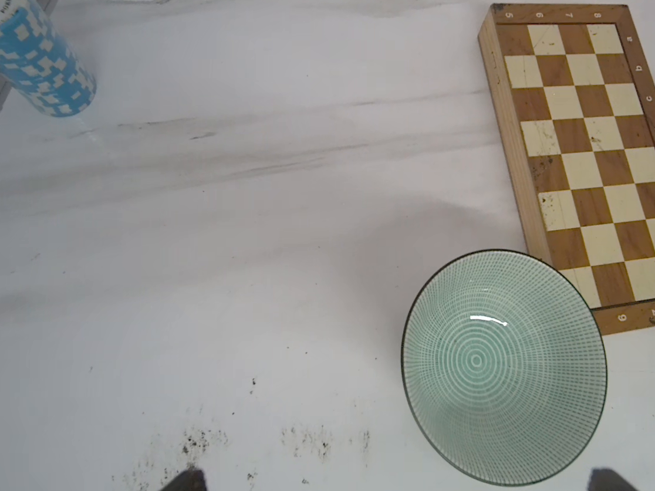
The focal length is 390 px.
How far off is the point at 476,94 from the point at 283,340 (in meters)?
0.229

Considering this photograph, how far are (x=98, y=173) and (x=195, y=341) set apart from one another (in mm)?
122

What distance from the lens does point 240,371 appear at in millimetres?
250

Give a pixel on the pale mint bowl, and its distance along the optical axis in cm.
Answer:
[503,366], 23.2 cm

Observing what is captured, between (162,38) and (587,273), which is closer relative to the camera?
(587,273)

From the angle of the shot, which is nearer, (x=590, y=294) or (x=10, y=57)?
(x=590, y=294)

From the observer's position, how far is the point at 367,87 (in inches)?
12.11

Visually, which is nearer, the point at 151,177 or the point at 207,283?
the point at 207,283

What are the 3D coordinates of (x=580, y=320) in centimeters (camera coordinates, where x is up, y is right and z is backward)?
(-4.0, 14.3, -20.1)

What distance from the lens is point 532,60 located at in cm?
27.8

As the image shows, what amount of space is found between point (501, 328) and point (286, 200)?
6.47 inches

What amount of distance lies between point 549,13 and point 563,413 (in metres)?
0.276

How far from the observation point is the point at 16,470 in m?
0.239

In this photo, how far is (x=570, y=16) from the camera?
0.290m

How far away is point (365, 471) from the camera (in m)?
0.231

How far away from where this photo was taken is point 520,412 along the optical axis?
0.707ft

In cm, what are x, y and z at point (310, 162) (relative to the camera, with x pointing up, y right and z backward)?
(5.4, -1.0, -29.0)

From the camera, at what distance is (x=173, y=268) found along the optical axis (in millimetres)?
270

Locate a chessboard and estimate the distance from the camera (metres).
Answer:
(597,160), 0.254 metres
